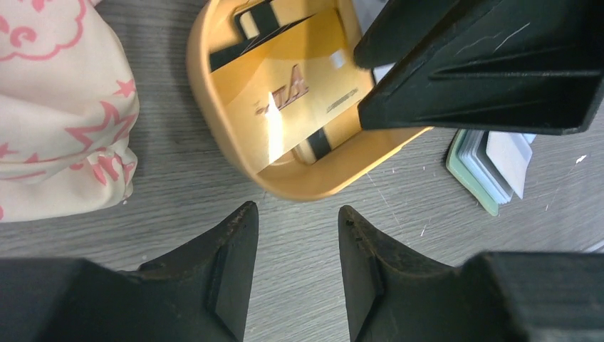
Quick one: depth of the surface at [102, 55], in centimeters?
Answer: 9.7
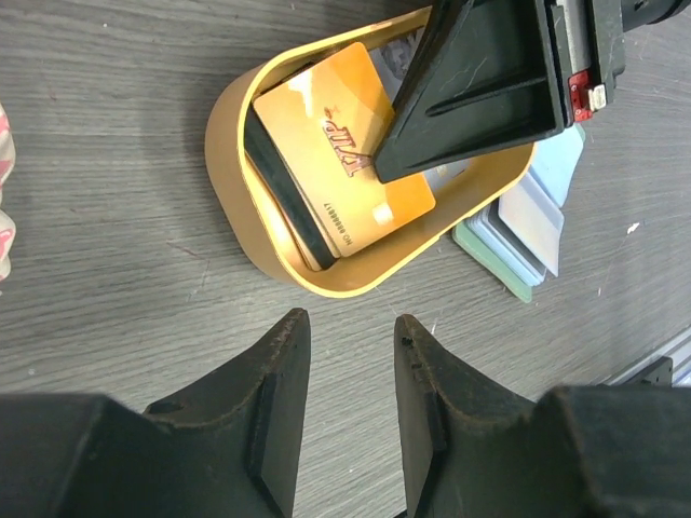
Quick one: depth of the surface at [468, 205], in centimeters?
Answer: 24.1
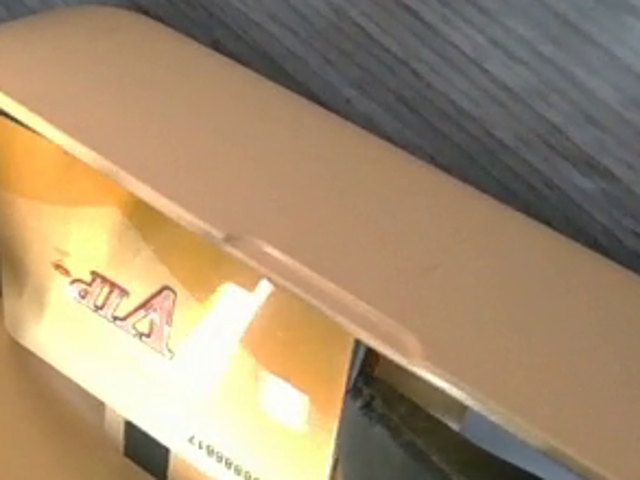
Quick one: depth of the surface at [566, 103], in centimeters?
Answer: 12.4
